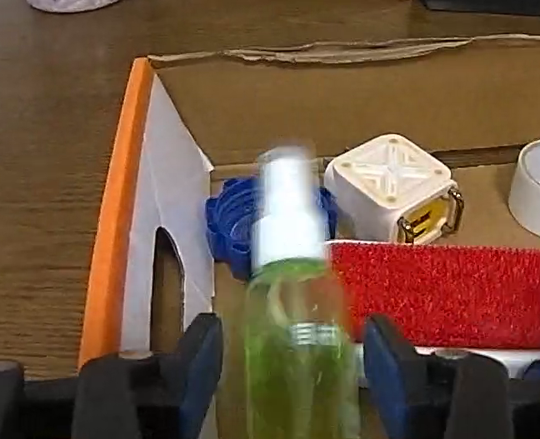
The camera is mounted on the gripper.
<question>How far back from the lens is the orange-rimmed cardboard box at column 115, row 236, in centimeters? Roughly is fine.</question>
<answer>~18 centimeters</answer>
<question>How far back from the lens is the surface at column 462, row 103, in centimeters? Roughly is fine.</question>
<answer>~28 centimeters</answer>
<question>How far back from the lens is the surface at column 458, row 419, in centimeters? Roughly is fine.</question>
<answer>~8 centimeters</answer>
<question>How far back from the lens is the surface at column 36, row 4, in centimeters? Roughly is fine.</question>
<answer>~47 centimeters</answer>
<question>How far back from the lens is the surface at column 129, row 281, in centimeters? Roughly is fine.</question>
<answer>~17 centimeters</answer>
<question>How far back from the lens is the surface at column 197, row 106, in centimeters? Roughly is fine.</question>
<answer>~27 centimeters</answer>
